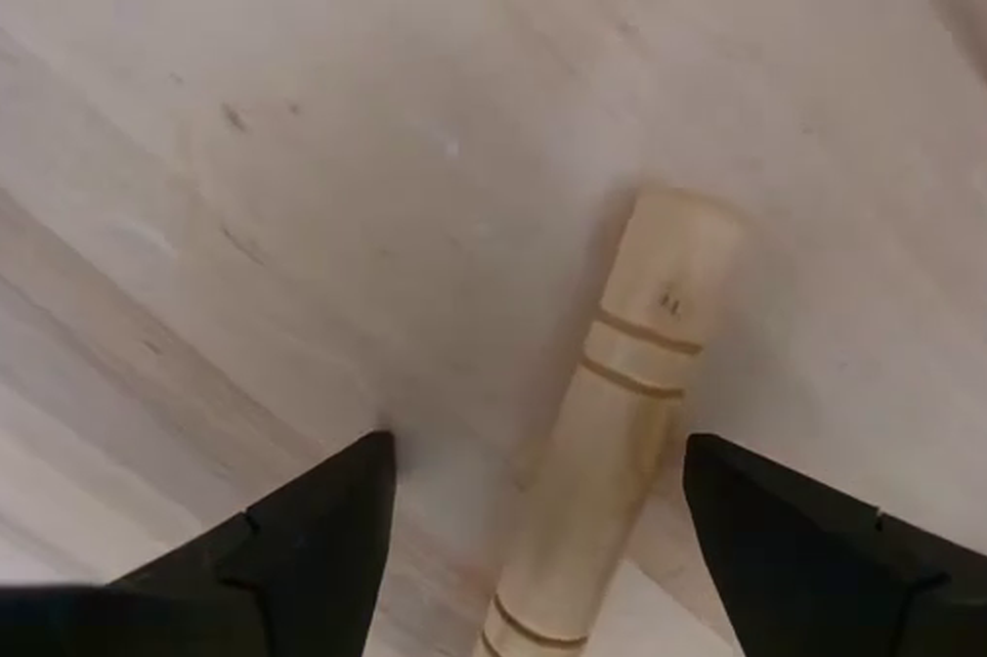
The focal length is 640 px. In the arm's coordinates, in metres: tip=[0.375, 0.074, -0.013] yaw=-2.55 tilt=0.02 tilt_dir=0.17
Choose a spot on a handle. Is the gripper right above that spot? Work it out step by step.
Handle: pixel (610, 440)
Going straight down, the gripper lands at: (546, 468)
Gap right in the picture ≈ 0.008 m
Gap up in the picture ≈ 0.012 m
Picture right, in the arm's axes = (cos(yaw), sin(yaw)) = (cos(-2.55), sin(-2.55)) = (-0.830, -0.558)
Picture up, in the arm's axes = (-sin(yaw), cos(yaw)) = (0.558, -0.830)
Move = gap right × picture right + gap up × picture up = 0.008 × (-0.830, -0.558) + 0.012 × (0.558, -0.830) = (0.000, -0.014) m
Goal = tip + move = (0.375, 0.074) + (0.000, -0.014) = (0.375, 0.060) m
Length of the move = √(0.000² + (-0.014)²) = 0.014 m
Lined up (within 0.02 m)? 0.014 < 0.02, so yes
